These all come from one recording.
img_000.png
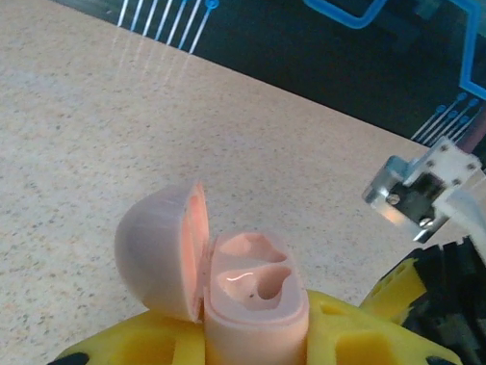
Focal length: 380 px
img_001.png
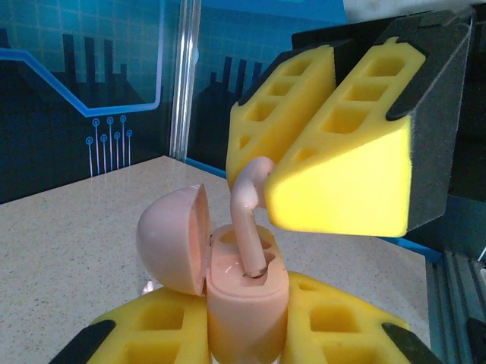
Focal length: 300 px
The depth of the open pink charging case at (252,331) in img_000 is 6.2 centimetres.
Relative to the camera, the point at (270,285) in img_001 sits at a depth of 6.6 centimetres.
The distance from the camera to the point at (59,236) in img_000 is 29.5 centimetres.
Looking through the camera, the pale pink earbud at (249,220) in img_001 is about 7.4 centimetres away.
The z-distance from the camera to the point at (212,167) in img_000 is 43.2 centimetres.
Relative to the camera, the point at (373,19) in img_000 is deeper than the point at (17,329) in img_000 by 34.4 centimetres.
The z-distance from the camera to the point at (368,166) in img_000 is 61.5 centimetres.
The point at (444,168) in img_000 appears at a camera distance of 17.3 centimetres.
